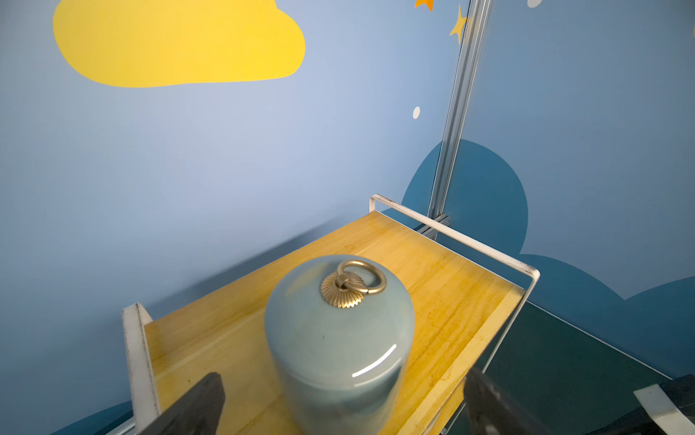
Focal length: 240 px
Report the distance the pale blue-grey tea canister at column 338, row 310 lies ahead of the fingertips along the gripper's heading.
about 2.2 centimeters

